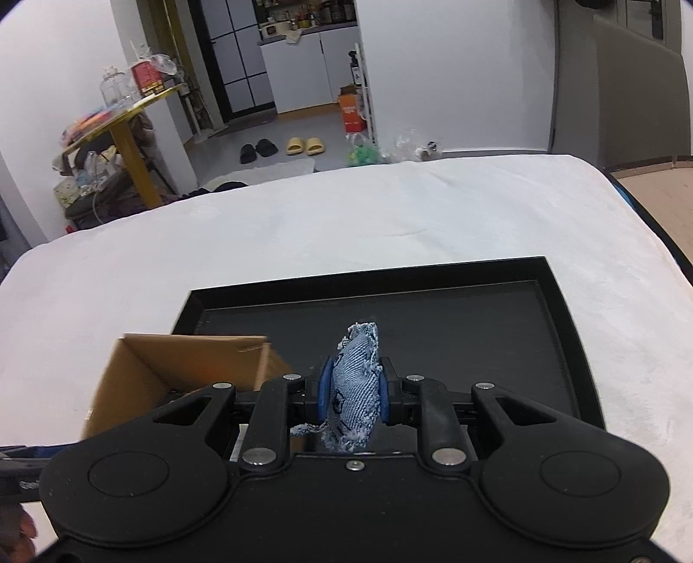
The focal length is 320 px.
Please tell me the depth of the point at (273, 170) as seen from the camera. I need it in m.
1.628m.
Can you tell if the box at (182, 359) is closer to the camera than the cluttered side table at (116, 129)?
Yes.
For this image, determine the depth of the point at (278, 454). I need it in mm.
62mm.
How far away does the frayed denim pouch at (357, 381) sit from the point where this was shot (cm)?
12.8cm.
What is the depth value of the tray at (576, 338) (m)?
0.225m.
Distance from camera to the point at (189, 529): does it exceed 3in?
No.
